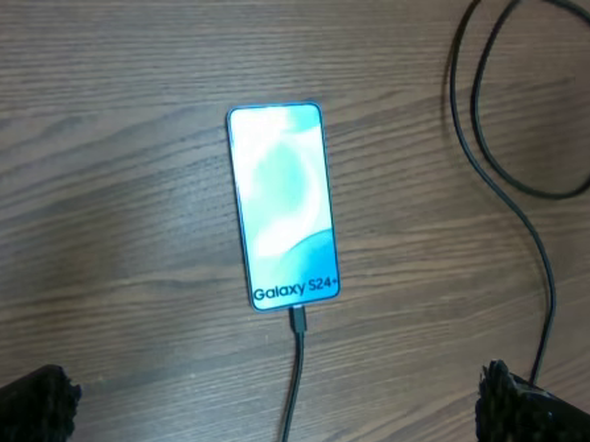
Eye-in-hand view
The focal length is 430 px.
Forward gap along the gripper's axis between gripper tips and the phone at (277, 144)? Tell me briefly.
=> 10.2 inches from the fingertips.
